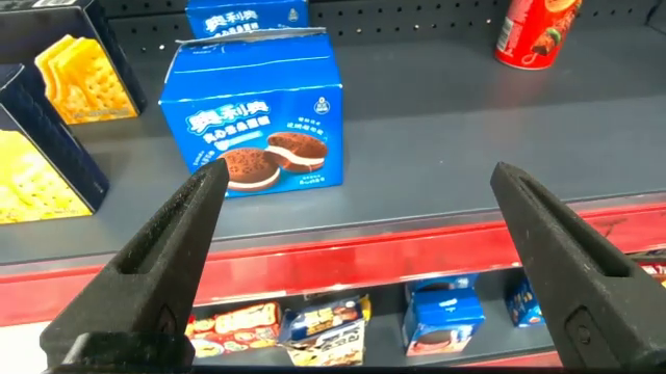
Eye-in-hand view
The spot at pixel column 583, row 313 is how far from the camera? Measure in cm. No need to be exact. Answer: Maybe 8 cm.
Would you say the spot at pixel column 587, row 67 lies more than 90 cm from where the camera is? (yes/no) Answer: No.
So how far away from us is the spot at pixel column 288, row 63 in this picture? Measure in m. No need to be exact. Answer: I'd estimate 0.22 m.
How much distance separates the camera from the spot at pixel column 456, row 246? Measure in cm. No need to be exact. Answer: 24 cm from the camera.
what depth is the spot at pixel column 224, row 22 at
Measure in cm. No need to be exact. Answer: Somewhere near 32 cm.
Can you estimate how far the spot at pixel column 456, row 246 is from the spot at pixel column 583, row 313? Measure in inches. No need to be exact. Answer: Approximately 7 in.
